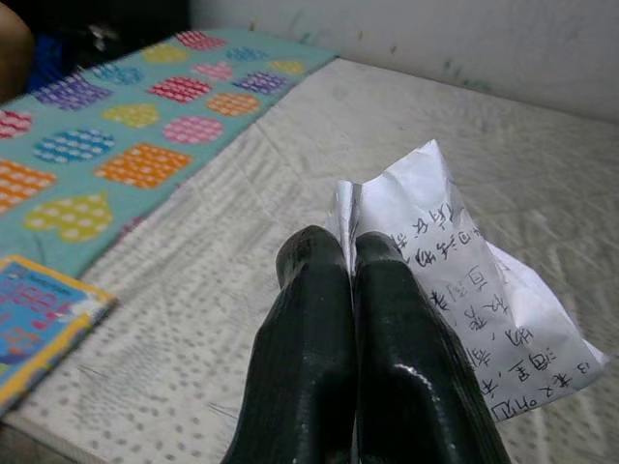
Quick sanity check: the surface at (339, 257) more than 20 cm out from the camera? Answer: No.
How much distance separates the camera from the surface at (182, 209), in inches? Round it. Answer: 25
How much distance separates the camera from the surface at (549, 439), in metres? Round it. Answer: 0.42
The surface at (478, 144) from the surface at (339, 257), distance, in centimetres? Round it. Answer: 97
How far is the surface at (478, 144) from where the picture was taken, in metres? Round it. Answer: 0.94
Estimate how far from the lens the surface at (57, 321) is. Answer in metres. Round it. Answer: 0.45
